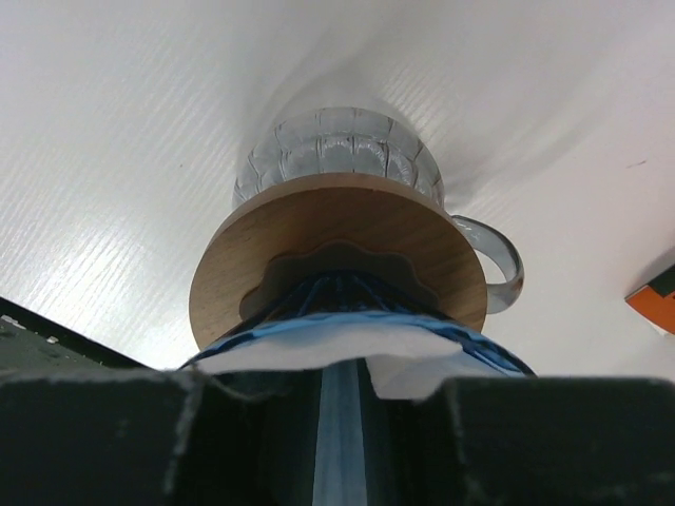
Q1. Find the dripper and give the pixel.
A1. (338, 248)

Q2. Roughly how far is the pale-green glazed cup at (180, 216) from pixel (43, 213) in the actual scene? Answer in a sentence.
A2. I'd need a view that shows the pale-green glazed cup, and this one doesn't.

